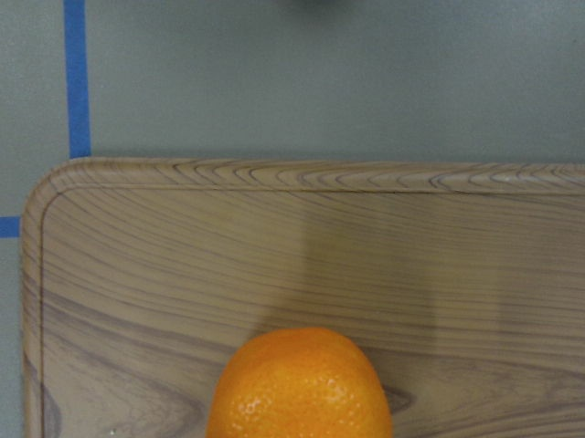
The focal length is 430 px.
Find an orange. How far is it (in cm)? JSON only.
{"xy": [295, 382], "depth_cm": 14.7}
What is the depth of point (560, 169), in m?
0.197
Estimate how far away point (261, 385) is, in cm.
14.8
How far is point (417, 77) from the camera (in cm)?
20.4
